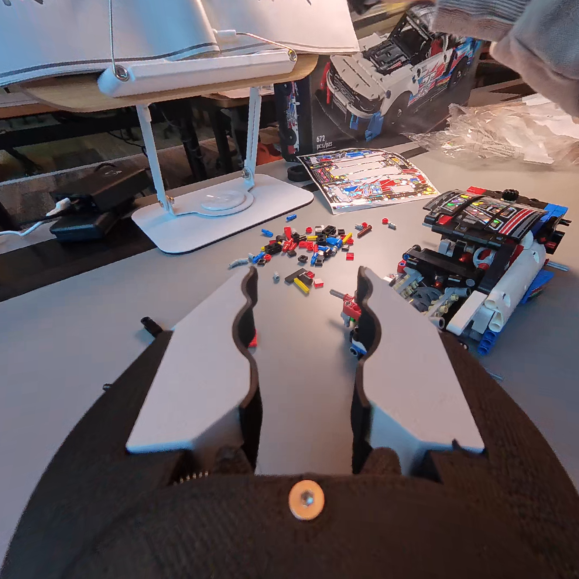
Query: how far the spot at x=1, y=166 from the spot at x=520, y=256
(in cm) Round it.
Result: About 416 centimeters.
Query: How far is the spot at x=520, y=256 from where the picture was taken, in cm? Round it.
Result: About 21 centimeters.
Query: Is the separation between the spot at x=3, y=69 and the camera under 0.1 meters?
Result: No.
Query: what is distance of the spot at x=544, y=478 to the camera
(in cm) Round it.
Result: About 5 centimeters.
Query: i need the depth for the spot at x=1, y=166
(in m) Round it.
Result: About 3.03 meters.
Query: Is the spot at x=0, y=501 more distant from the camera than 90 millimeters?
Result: Yes.
